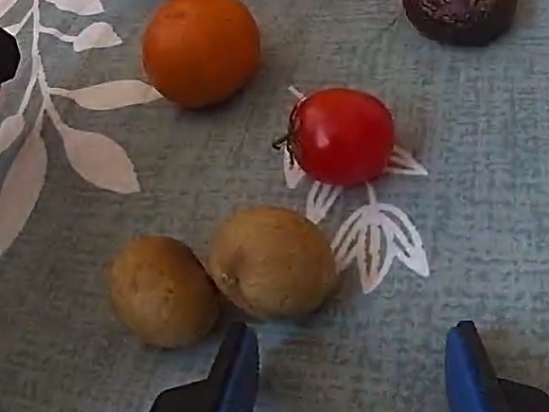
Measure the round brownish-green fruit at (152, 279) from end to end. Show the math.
True span: about 2.8 cm
Edges: (128, 243), (195, 343)
Span in pixels = sqrt((195 - 128)^2 + (343 - 243)^2) = 120 px
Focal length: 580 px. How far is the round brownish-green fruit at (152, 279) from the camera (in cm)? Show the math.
Depth = focal length * true span / span in pixels = 580 * 2.8 / 120 = 13.5 cm
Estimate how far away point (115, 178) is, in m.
0.176
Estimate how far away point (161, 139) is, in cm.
18.3
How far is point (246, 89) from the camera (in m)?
0.190
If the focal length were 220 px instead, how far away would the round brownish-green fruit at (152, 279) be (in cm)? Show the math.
Depth = focal length * true span / span in pixels = 220 * 2.8 / 120 = 5.1 cm
